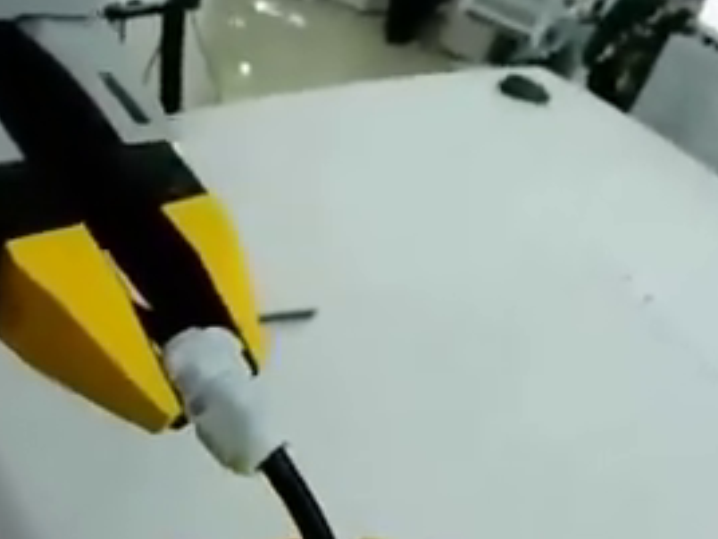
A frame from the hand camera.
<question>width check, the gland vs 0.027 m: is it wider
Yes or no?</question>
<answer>No</answer>
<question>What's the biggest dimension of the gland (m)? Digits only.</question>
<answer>0.033</answer>
